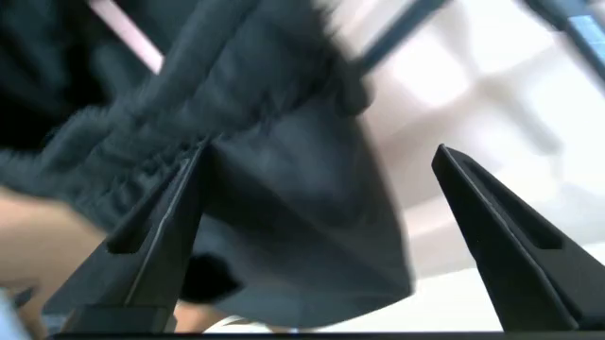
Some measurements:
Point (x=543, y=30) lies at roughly 13 in from the camera.
